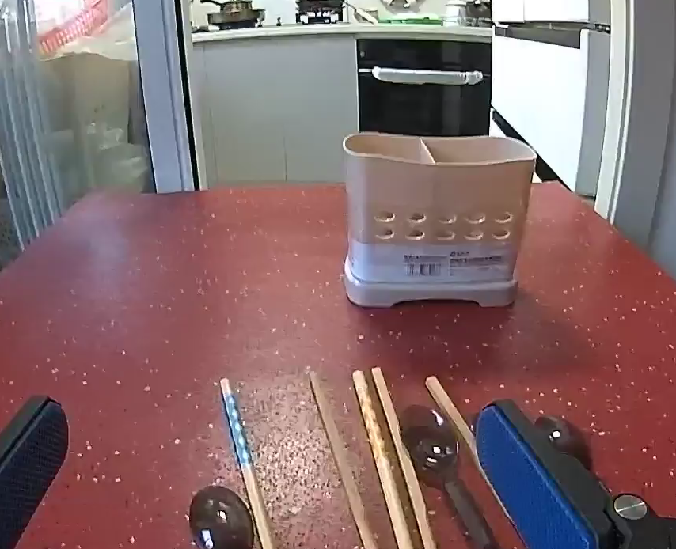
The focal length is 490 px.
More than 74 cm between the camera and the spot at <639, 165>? no
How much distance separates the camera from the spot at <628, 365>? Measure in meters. approx. 0.322 m
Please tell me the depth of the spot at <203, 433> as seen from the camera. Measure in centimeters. approx. 27.5 cm
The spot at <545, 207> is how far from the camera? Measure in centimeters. approx. 60.3 cm
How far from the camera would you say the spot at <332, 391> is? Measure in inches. approx. 12.2 in
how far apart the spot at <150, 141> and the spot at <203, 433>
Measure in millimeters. approx. 606 mm
